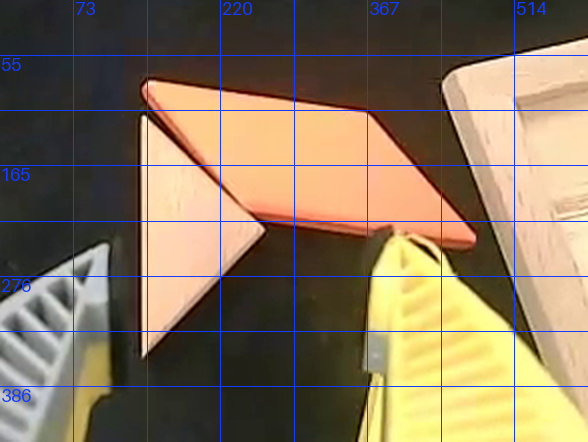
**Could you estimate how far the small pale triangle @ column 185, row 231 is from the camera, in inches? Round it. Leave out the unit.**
7

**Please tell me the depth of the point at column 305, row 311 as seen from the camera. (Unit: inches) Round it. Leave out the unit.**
7

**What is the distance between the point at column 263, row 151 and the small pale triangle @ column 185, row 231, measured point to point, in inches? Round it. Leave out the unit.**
1

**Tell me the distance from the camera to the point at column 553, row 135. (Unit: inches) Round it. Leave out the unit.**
8

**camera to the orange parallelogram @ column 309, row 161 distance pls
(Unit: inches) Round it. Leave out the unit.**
8

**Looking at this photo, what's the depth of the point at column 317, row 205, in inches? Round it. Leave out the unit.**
7

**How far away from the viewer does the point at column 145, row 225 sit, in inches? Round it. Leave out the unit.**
7

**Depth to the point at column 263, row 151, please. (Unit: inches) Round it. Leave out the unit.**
7

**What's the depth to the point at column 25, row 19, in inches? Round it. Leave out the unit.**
8

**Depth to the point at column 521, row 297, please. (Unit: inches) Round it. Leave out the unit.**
8

